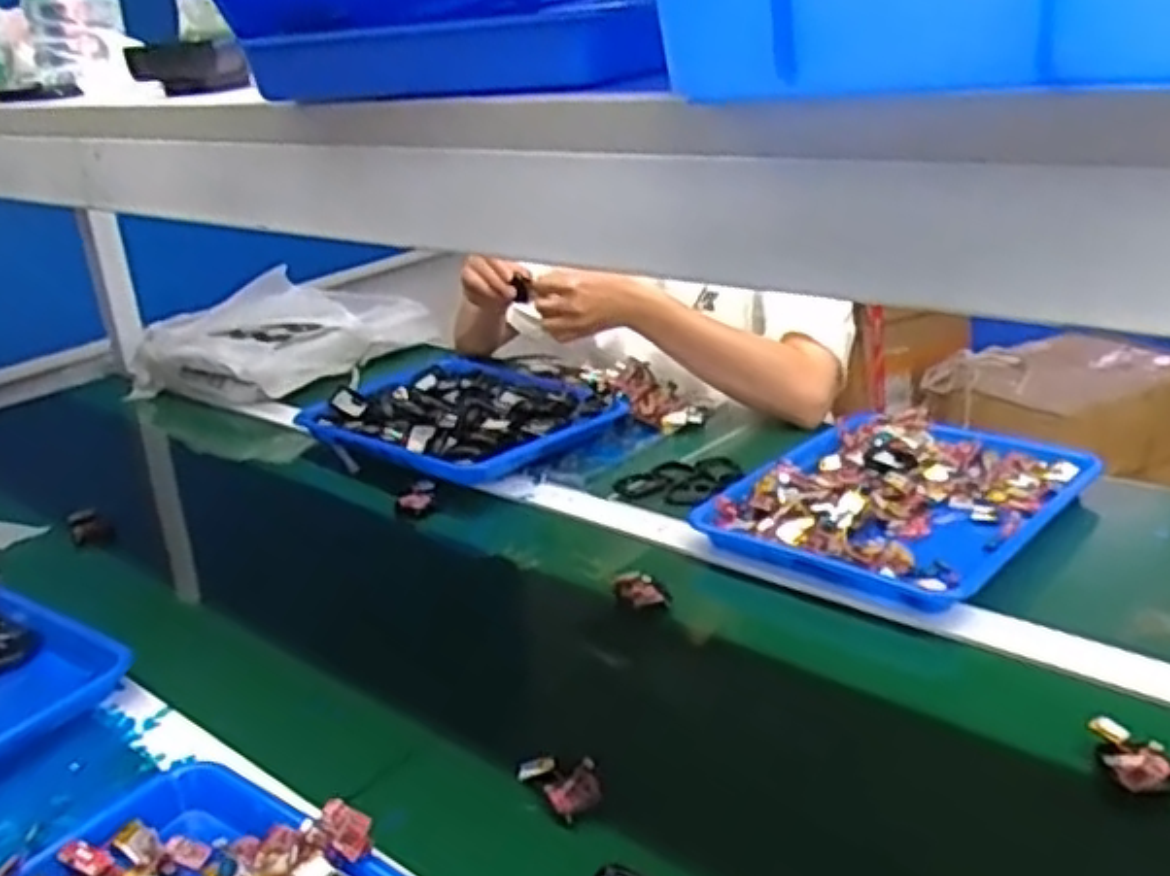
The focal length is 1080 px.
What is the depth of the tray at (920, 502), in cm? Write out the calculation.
Endpoints: (690, 523), (1101, 466)
True span ~ 37.1 cm
Span in the image = sqrt((1101 - 690)**2 + (523 - 466)**2) = 415 px
Distance from the camera = focal length * true span / span in the image = 1080 * 37.1 / 415 = 96.5 cm
